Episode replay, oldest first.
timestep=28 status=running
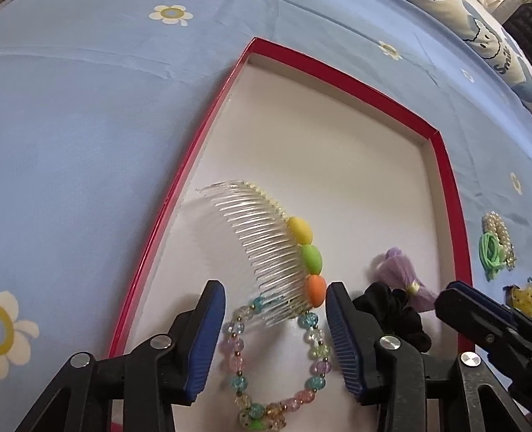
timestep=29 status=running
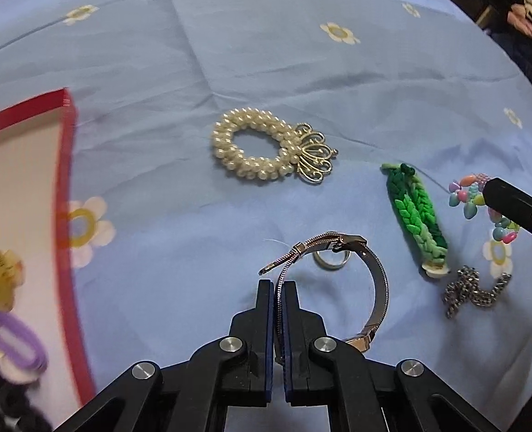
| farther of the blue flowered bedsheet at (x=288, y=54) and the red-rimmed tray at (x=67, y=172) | The blue flowered bedsheet. |
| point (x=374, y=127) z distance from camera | 0.224 m. |
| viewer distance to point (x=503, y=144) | 0.268 m. |
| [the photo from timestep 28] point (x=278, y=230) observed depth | 0.156 m. |
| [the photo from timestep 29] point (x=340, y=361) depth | 0.069 m. |
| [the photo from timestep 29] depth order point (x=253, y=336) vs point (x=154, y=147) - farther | Point (x=154, y=147). |
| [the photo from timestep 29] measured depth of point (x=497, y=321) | 0.163 m. |
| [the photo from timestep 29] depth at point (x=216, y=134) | 0.179 m. |
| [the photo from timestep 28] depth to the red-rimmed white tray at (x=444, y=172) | 0.229 m. |
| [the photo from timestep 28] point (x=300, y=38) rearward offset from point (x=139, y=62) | 0.089 m. |
